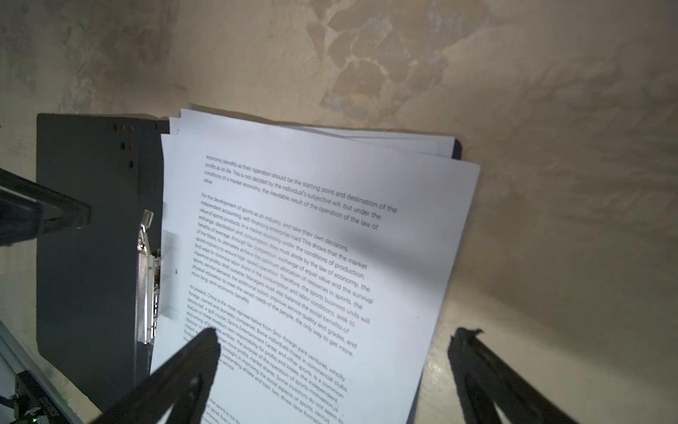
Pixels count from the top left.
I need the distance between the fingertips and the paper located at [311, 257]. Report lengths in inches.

3 inches

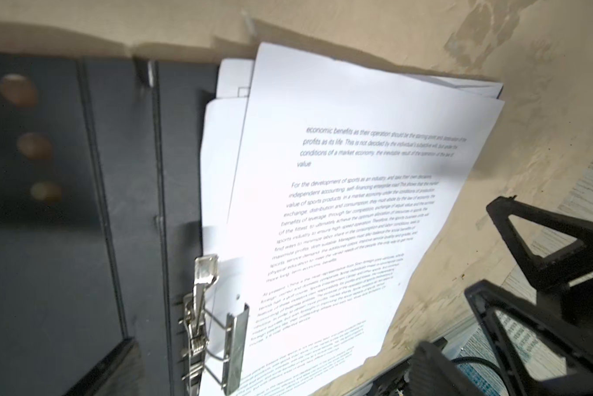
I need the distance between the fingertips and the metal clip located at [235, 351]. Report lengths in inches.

3 inches

